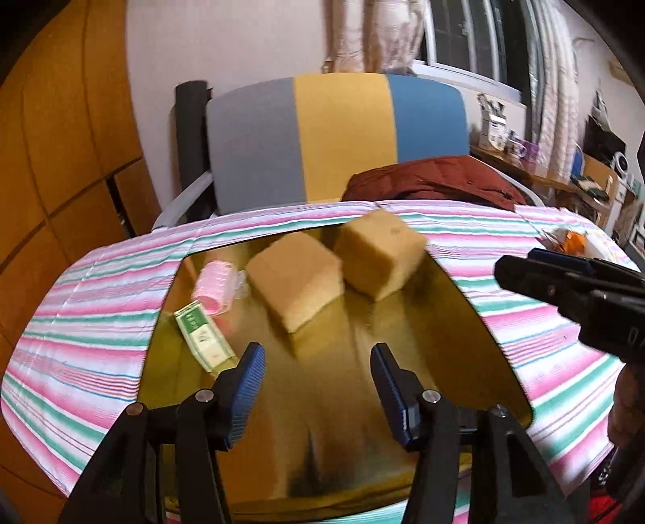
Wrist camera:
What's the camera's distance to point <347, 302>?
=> 25.1 cm, roughly.
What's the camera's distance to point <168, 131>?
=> 94.5 cm, roughly.
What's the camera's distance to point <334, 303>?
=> 25.2 cm, roughly.
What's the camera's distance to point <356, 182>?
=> 68.4 cm, roughly.
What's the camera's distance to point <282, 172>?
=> 88.1 cm, roughly.
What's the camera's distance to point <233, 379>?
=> 8.7 cm, roughly.
